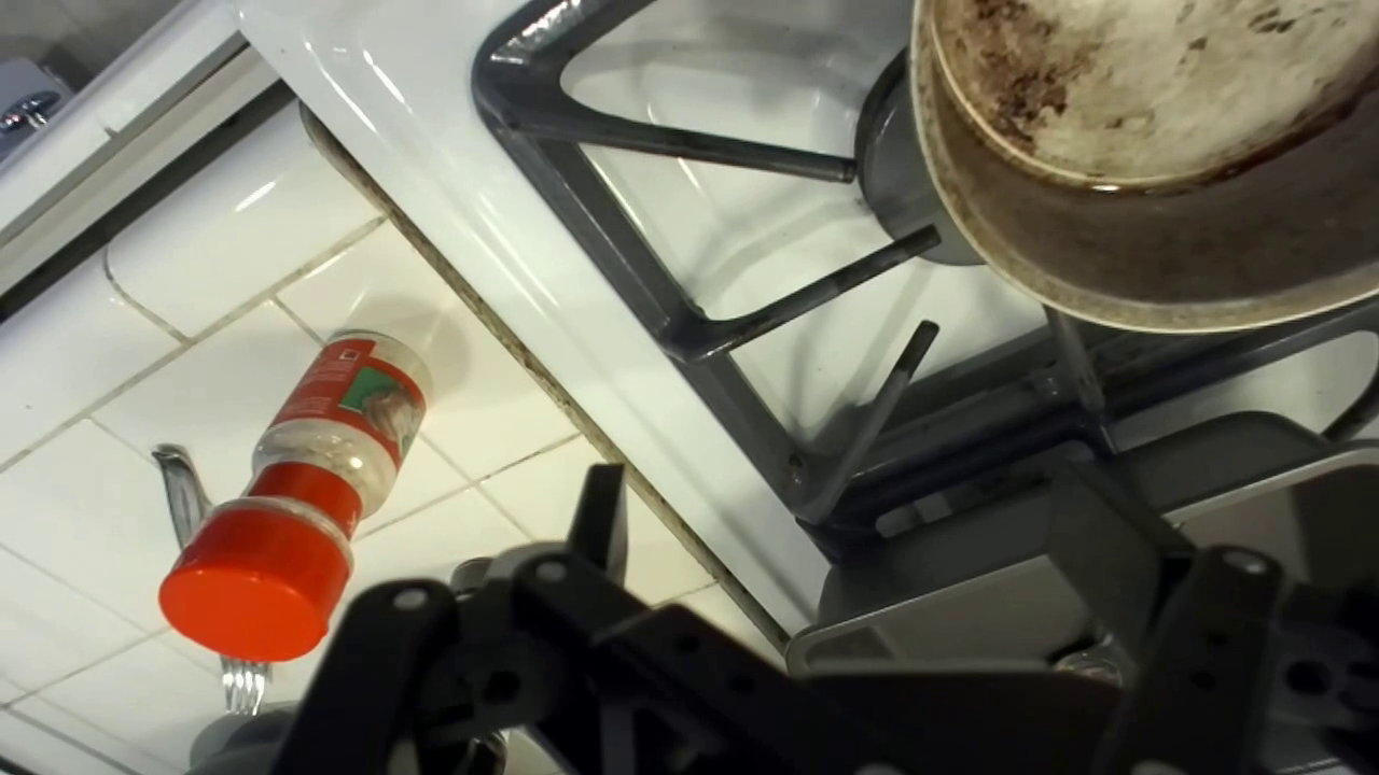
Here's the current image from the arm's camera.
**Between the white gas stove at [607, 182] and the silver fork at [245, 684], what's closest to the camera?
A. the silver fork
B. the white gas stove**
B

